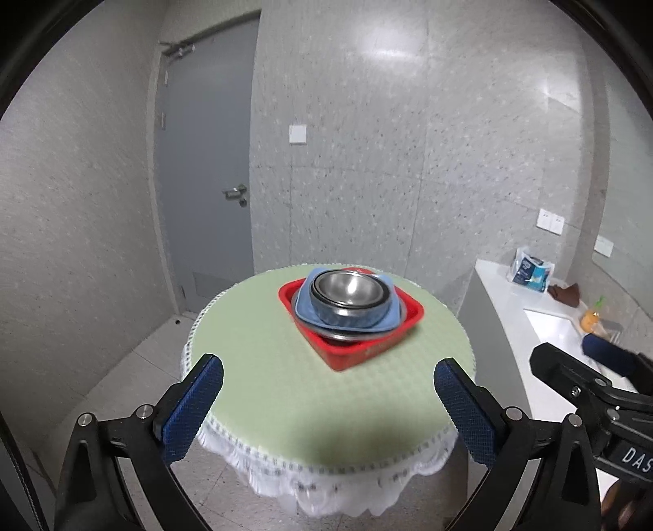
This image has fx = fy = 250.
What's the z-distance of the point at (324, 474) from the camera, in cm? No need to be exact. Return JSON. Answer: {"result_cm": 27}
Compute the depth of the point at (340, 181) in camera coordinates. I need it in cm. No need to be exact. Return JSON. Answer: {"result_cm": 109}
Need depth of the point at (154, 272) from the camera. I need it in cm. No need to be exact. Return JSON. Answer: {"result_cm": 164}
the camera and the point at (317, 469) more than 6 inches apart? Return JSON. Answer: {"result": true}
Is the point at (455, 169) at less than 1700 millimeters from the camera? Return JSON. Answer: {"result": true}
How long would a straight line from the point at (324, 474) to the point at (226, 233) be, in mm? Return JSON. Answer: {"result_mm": 1475}
